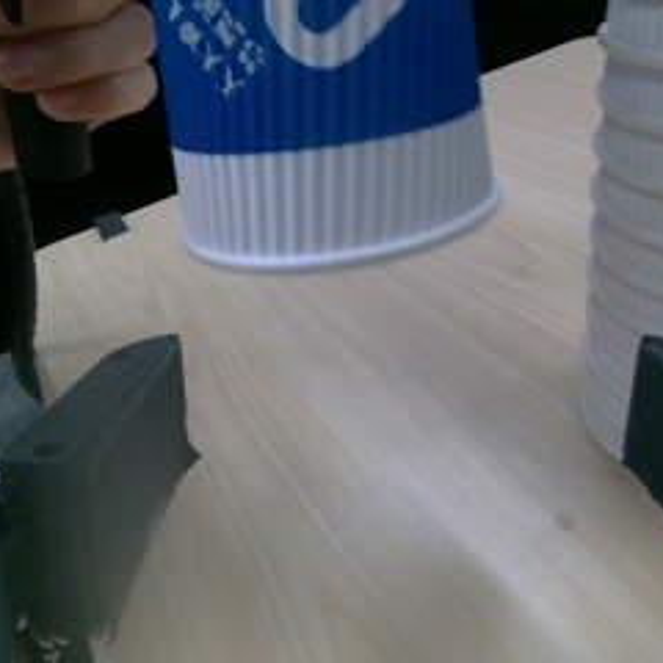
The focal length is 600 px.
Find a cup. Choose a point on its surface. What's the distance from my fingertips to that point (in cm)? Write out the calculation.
Where the fingertips would meet: at (400, 366), depth ≈ 11.2 cm
Cup: at (321, 89), depth ≈ 10.4 cm
Forward = object depth - fingertip depth = 10.4 - 11.2 = -0.8 cm
Right of the fingertips ≈ -1.4 cm
Down from the fingertips ≈ -4.8 cm
Distance = √(forward² + right² + down²) = √((-0.8)² + (-1.4)² + (-4.8)²) = 5.1 cm
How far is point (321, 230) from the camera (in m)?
0.114
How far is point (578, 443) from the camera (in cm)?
22.2
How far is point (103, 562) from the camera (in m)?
0.071
